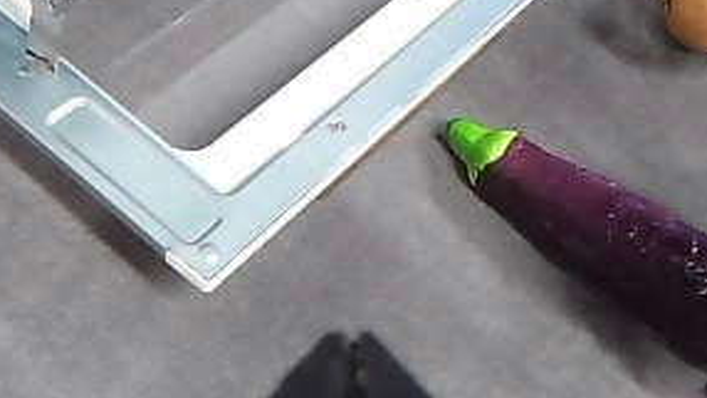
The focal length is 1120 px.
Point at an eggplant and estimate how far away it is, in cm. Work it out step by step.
Pixel: (683, 280)
Opposite edges: (578, 276), (632, 190)
Size in pixels = sqrt((632 - 578)^2 + (276 - 190)^2) = 102 px
Actual size ≈ 4.1 cm
Depth = focal length * actual size / size in pixels = 1120 * 4.1 / 102 = 45.0 cm
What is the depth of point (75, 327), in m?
0.397
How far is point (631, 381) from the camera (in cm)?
44.4
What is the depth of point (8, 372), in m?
0.383
